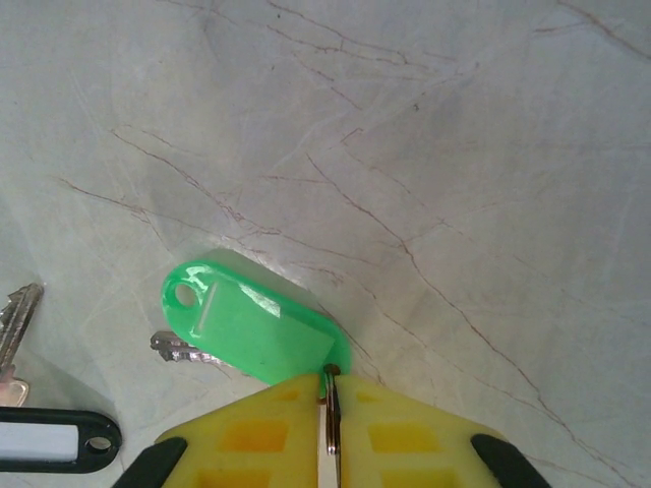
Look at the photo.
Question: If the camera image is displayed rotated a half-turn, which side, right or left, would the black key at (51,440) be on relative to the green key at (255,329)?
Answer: Right

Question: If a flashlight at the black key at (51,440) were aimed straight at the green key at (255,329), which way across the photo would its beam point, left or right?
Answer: Right

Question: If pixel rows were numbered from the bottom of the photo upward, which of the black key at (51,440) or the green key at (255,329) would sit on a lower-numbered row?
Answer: The black key

